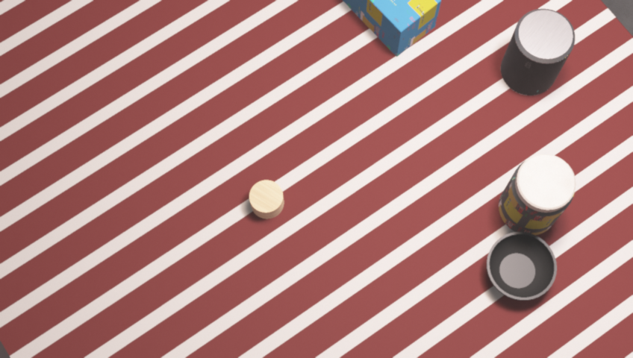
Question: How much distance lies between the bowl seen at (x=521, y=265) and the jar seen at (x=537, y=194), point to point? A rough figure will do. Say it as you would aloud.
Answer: thirteen centimetres

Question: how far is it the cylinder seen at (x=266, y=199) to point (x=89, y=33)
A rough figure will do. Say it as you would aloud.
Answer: thirty-five centimetres

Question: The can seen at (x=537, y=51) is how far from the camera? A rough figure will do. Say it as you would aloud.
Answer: one hundred twenty centimetres

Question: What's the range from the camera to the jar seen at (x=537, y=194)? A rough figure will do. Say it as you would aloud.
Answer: one hundred fourteen centimetres

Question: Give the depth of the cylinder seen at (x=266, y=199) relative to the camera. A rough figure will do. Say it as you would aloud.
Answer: one hundred twenty-three centimetres

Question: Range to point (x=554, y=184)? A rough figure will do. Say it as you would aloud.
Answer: one hundred fourteen centimetres

